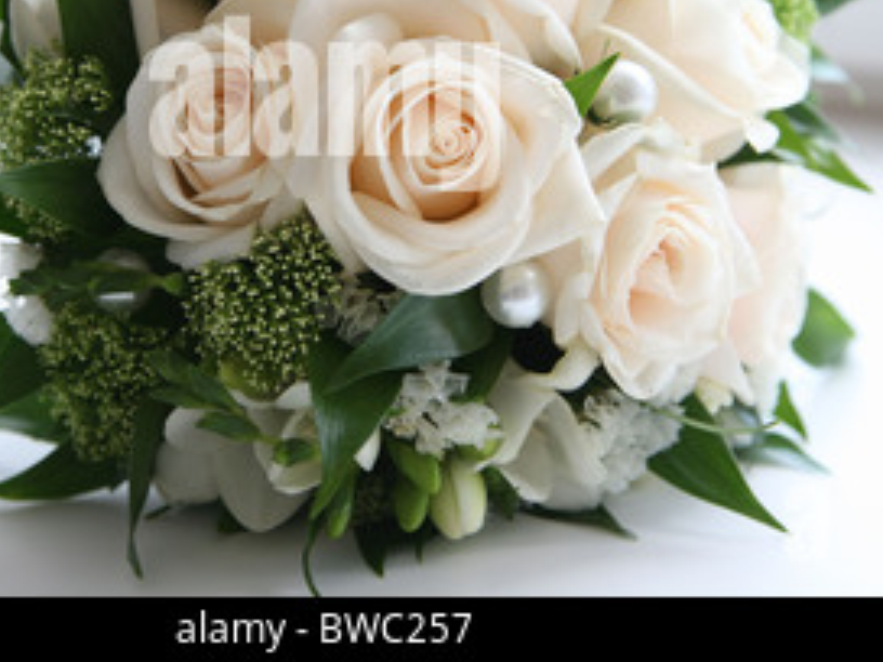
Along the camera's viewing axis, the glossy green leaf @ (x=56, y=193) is 0.745 m out.
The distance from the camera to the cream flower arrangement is 0.710 m.
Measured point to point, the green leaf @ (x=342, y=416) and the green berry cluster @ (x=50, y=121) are 0.113 m apart.
